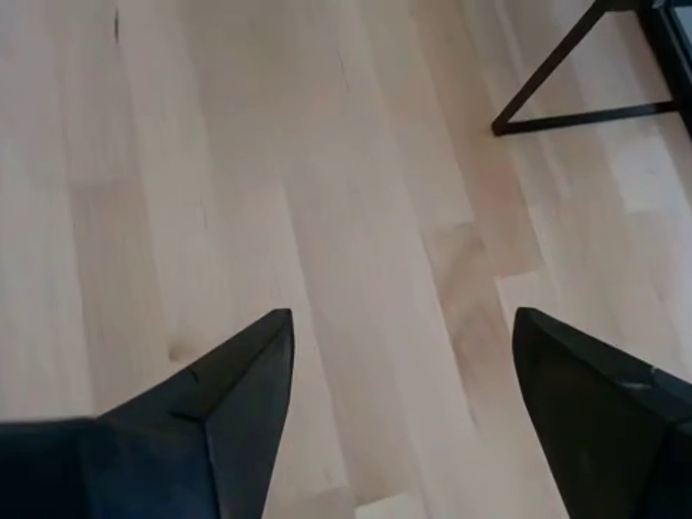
[request] So is the spot at pixel (424, 375) further from the camera than 0.2 metres, would you say?
[reply] Yes.
[request] What's the camera depth reading for the spot at pixel (84, 23)? A rough figure will do.
[reply] 0.35 metres.
[request] What's the depth of the spot at pixel (46, 205) in this frame? A rough figure will do.
[reply] 0.31 metres.
[request] What's the distance from my viewpoint to the spot at pixel (407, 130)? A rough figure will do.
[reply] 0.37 metres.
[request] Tell me the distance from the viewpoint to the spot at pixel (495, 143). A rough figure will do.
[reply] 0.39 metres.
[request] Taking 0.2 metres as the threshold, is the spot at pixel (300, 379) beyond it from the camera?
[reply] Yes.
[request] Quick one: depth of the spot at pixel (574, 431)? A rough figure will do.
[reply] 0.08 metres.
